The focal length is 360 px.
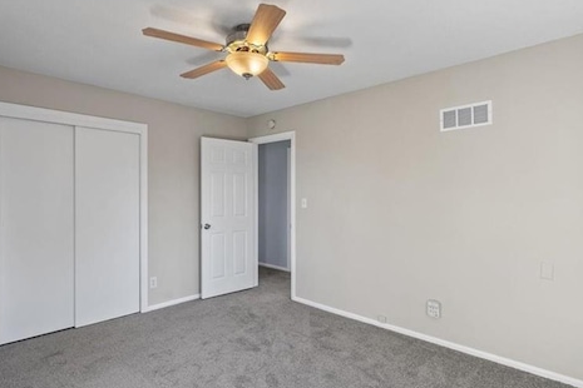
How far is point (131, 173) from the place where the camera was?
3.82m

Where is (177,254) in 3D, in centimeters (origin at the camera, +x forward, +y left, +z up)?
(420, 133, -71)

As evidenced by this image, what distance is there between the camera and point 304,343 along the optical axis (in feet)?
10.1

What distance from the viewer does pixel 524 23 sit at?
2233 mm

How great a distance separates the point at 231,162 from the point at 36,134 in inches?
80.5

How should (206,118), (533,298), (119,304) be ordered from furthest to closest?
1. (206,118)
2. (119,304)
3. (533,298)

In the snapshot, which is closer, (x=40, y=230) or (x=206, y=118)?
(x=40, y=230)

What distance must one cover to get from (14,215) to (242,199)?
2386 mm

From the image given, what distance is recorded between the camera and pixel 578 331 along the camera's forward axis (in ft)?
7.79

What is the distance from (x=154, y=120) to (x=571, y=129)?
12.4 feet

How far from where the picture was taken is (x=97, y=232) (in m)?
3.59

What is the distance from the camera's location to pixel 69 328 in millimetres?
3413

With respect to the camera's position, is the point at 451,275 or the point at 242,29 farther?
the point at 451,275

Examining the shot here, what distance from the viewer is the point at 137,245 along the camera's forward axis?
387cm

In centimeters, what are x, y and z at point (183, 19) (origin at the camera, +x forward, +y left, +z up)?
(218, 65, 106)

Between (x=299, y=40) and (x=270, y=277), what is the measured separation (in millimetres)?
3820

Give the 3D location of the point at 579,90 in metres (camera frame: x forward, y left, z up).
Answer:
(2.36, -1.92, 0.69)

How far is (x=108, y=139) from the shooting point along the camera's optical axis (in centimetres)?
367

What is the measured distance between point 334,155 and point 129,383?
8.93 ft

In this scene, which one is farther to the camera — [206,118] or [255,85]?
[206,118]

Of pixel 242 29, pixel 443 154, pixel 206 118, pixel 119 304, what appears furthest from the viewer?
pixel 206 118

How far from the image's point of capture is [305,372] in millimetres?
2580

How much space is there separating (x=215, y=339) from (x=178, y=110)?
2.57m
